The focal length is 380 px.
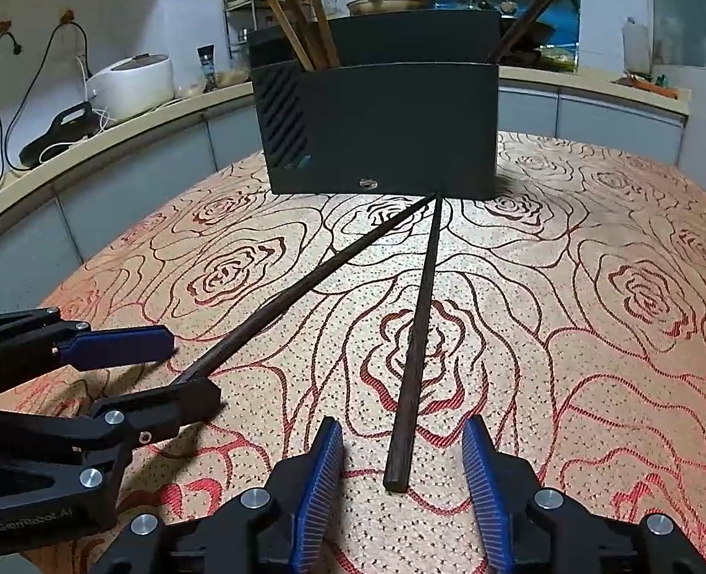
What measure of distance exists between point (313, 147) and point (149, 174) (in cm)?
60.0

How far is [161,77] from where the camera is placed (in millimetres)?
951

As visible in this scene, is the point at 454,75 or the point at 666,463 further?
the point at 454,75

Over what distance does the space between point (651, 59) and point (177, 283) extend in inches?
63.76

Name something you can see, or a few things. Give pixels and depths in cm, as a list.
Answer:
- white rice cooker (131, 84): 86.9 cm
- dark utensil holder (387, 121): 28.4 cm

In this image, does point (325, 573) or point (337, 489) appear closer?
point (325, 573)

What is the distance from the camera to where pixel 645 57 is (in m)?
0.909

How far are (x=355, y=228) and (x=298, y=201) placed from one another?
0.278 ft

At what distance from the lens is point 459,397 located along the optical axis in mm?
136

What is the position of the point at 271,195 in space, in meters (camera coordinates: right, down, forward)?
(-0.080, -0.089, 0.358)

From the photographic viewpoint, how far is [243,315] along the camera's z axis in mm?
199

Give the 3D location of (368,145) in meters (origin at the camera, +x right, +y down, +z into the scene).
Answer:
(0.010, -0.118, 0.302)

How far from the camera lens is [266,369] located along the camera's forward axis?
0.163m

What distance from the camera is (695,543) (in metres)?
0.063

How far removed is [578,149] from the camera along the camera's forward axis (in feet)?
1.449

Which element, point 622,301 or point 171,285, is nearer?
point 622,301

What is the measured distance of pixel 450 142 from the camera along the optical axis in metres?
0.276

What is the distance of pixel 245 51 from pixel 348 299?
1.497 m
